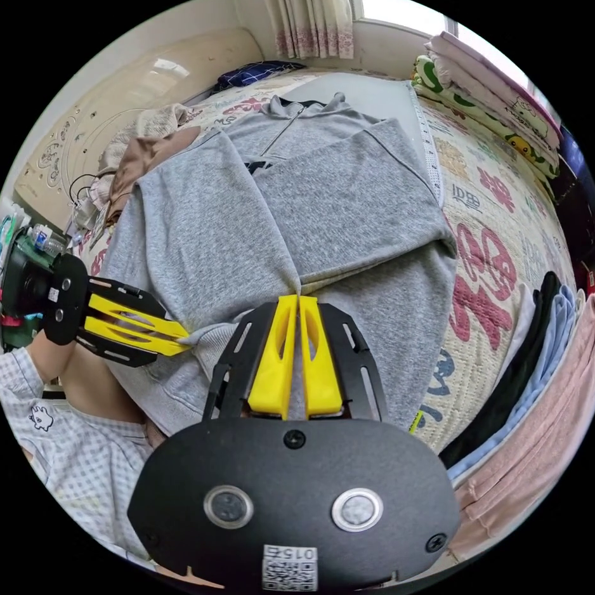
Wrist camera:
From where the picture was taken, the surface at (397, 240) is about 9 inches away.
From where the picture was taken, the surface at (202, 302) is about 10 inches away.
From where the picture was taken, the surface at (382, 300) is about 9 inches away.
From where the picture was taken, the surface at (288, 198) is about 11 inches away.
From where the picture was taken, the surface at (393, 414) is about 8 inches away.
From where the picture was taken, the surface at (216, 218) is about 12 inches away.
